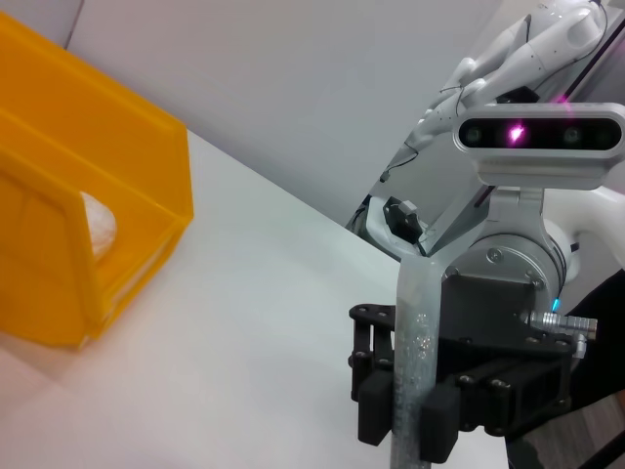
What's the camera's distance to pixel (443, 202) in m? Digits only.
2.497

Find the distance between pixel (307, 432) and the camera. Use m. Digits only.
0.415

Which is closer to where the photo was taken from, pixel (210, 389) or pixel (284, 268)?
pixel (210, 389)

